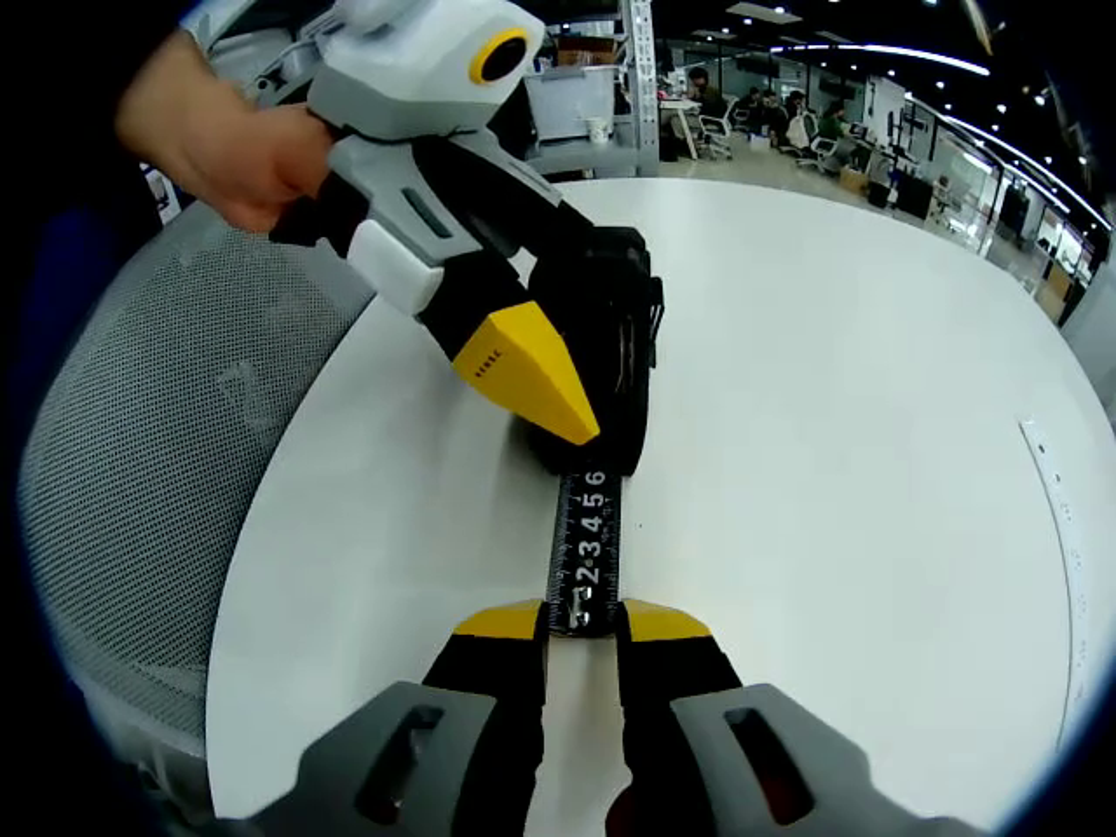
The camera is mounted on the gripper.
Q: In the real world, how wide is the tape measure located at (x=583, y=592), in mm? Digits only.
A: 23
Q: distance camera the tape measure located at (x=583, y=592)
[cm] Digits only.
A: 11.5
